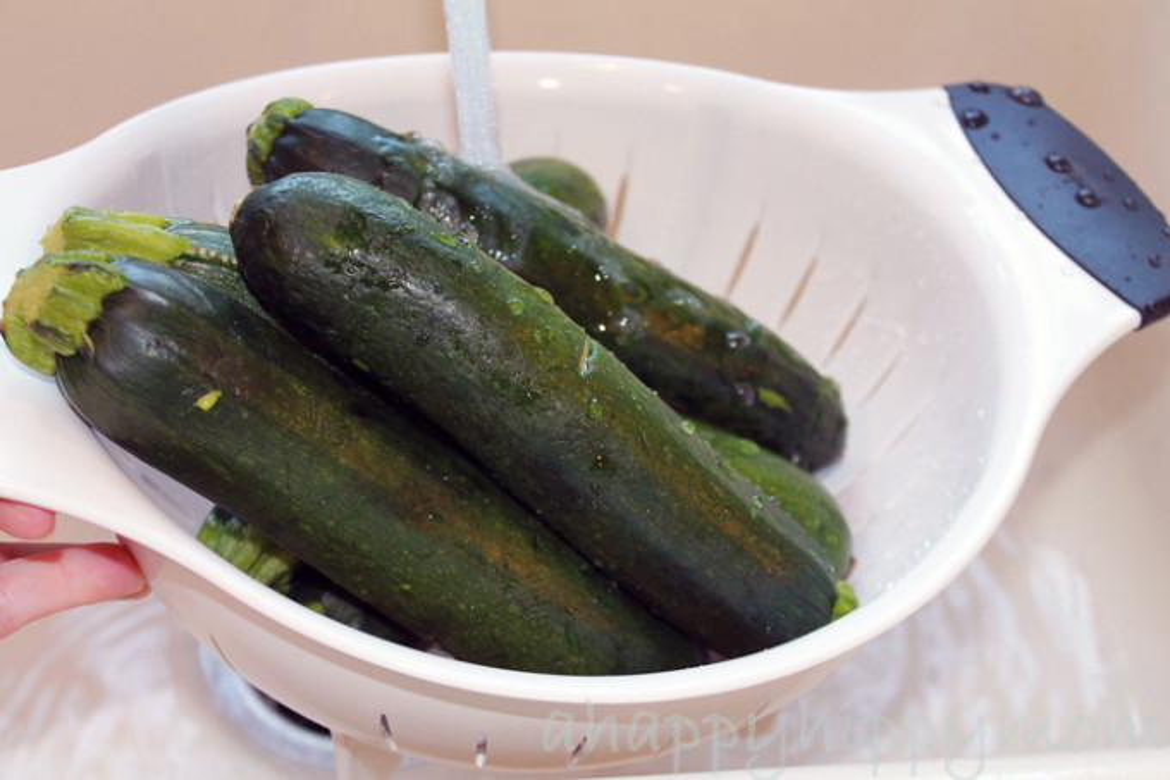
| the black rubber handle grip at pixel 1071,191 size along longest axis | 98 mm |
| farther from camera (the green zucchini stem at pixel 117,235 vs the black rubber handle grip at pixel 1071,191) | the black rubber handle grip |
| the green zucchini stem at pixel 117,235 long side | 38 mm |
| the zucchini at pixel 530,407 grasp width | 42 mm |
| the zucchini at pixel 530,407 maximum length | 180 mm |
